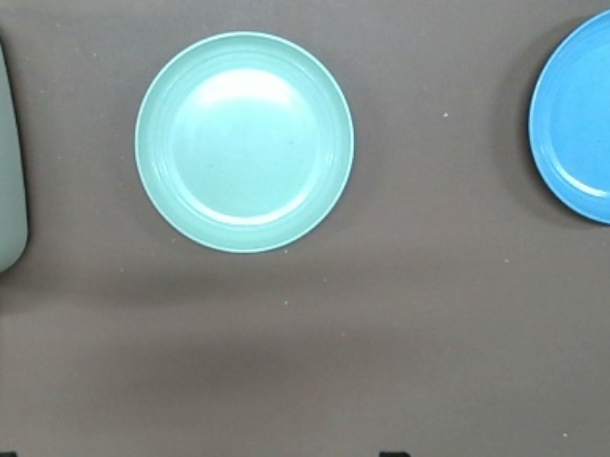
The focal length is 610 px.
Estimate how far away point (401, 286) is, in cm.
60.1
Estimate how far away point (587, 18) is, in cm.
55.2
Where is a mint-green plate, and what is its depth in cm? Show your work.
Pixel: (242, 121)
Endpoints: (244, 33), (244, 252)
Apparent size = 252 - 33 = 219 px
Physical size ≈ 19.9 cm
Distance from the camera = focal length × physical size / apparent size = 610 × 19.9 / 219 = 55.4 cm
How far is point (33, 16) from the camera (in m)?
0.562
